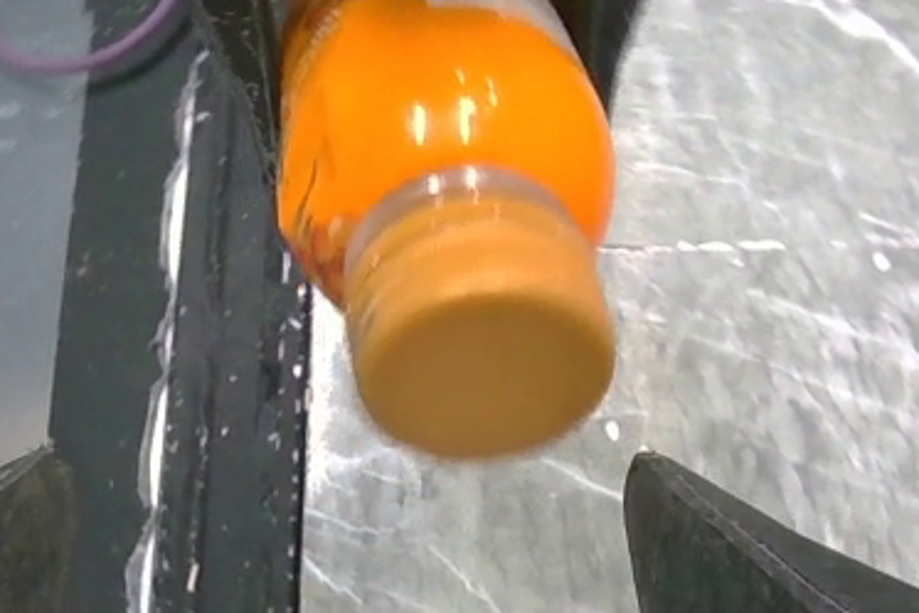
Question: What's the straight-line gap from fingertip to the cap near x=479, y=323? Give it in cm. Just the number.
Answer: 3.3

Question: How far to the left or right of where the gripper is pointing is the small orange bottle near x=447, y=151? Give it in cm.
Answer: 1.6 to the right

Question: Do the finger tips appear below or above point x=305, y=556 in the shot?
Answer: above

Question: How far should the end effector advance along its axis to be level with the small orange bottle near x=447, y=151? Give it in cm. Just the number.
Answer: 4.2

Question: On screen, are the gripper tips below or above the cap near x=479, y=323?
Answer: below

